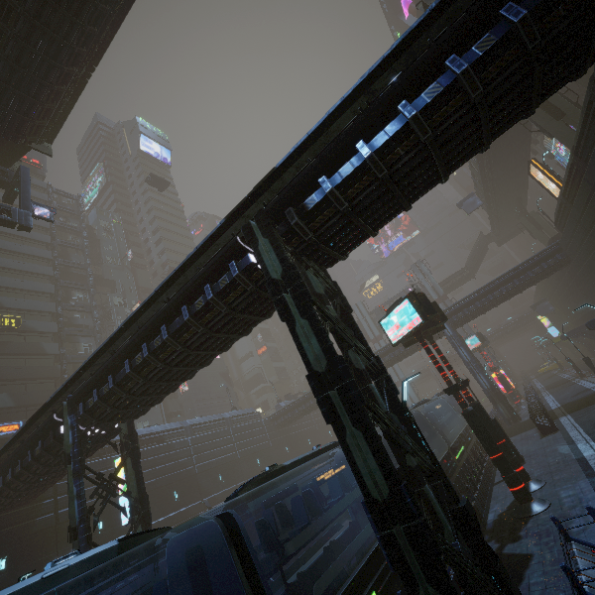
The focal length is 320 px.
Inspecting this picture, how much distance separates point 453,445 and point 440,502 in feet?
45.9

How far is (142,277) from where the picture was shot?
6211cm

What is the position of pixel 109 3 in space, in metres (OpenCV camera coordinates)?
(-10.22, -16.00, 16.99)

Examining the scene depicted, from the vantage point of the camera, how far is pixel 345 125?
8.89 meters

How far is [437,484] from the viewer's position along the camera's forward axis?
8.48 m

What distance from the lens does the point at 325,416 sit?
25.5 feet

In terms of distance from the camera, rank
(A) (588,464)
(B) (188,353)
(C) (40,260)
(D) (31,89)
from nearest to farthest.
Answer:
(B) (188,353), (A) (588,464), (D) (31,89), (C) (40,260)

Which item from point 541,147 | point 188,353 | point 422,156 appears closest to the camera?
point 422,156

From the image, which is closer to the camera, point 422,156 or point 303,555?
point 422,156

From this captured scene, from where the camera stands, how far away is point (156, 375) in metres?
13.2

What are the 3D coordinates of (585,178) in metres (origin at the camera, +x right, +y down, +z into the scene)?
(16.84, -7.01, 18.33)

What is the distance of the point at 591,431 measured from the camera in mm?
17384

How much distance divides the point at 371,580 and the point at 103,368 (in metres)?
12.4

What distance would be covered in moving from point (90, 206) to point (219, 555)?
87601mm

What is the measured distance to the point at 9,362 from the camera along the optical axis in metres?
34.6

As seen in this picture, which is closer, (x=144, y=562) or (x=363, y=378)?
(x=363, y=378)

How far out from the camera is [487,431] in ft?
43.6

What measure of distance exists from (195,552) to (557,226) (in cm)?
3526

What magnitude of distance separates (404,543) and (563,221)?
100ft

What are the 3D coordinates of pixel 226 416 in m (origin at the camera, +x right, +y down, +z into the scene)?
(-9.02, 15.00, 40.67)

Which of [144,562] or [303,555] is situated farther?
[144,562]

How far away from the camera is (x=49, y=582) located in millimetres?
4973

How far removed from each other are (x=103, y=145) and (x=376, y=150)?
91.8 m
